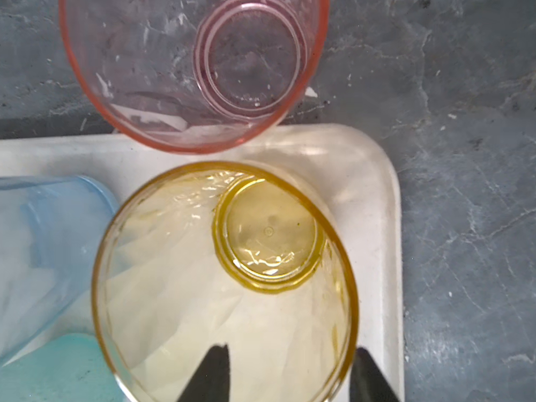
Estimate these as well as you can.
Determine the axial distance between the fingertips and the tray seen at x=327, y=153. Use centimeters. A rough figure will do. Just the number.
11
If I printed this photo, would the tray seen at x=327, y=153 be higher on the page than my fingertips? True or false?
true
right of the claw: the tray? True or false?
true
